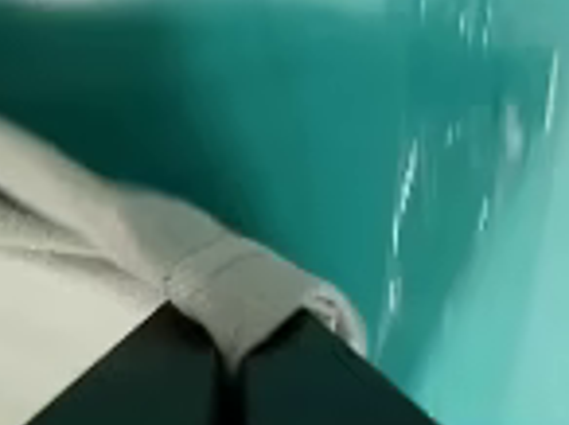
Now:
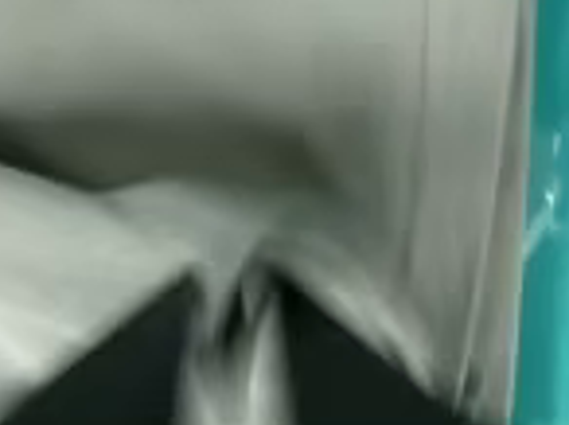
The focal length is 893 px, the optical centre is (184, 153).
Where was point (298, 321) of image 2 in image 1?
on the gripper
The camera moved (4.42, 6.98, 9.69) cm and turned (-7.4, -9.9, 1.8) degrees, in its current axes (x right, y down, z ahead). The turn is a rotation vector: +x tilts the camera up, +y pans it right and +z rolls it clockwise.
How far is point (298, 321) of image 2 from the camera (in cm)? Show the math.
In image 1: it moves with the camera, so can't triangulate
Depth: about 13.4 cm
